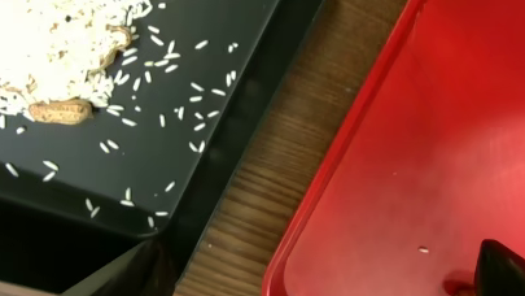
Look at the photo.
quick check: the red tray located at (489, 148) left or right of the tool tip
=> right
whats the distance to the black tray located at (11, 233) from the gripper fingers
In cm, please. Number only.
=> 17.0
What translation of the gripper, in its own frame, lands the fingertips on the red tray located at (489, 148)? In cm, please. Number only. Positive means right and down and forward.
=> 10.1, 6.0, 15.1
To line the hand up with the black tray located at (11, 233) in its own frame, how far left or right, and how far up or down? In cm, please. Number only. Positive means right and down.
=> -14.1, 5.9
